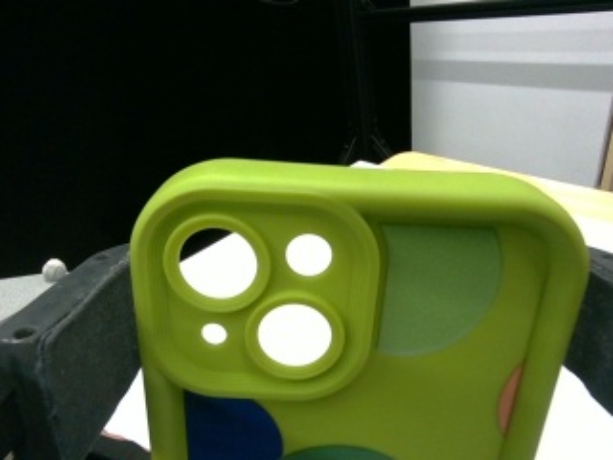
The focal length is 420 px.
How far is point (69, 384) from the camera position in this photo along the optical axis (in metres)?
0.06

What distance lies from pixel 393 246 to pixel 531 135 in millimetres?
1582

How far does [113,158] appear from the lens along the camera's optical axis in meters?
1.01

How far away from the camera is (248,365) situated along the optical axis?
0.08m

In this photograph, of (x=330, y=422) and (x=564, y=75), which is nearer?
(x=330, y=422)

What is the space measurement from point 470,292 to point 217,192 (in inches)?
1.80

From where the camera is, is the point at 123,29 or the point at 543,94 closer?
the point at 123,29

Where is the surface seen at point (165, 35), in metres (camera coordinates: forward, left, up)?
(1.013, 0.344, 0.476)

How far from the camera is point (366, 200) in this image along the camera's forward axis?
0.07 meters

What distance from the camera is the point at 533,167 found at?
1469 millimetres

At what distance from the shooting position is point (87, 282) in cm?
7.2

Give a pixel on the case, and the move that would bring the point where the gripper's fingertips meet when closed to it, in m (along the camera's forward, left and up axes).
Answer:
[355, 324], offset (-0.041, 0.001, -0.008)

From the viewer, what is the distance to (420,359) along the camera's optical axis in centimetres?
7.6

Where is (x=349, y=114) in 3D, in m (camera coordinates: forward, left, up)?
(1.547, -0.161, 0.432)

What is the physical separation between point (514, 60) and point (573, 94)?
21.3cm

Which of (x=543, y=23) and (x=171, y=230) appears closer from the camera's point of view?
(x=171, y=230)

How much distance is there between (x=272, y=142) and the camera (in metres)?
1.38

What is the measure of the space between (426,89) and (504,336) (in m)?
1.72
